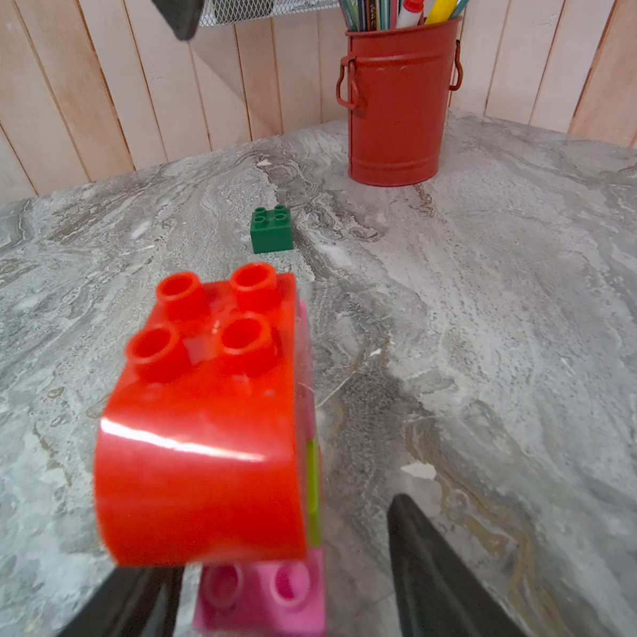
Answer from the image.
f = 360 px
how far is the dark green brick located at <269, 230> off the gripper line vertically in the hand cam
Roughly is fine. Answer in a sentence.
Move 2 centimeters up.
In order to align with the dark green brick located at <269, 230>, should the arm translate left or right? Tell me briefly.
Left for the dark green brick located at <269, 230>.
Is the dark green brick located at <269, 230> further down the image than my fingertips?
No.
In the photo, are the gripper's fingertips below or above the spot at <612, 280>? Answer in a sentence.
The gripper's fingertips appear below the spot at <612, 280> in the photo.
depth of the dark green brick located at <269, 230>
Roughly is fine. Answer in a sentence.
It's 28 centimeters away.
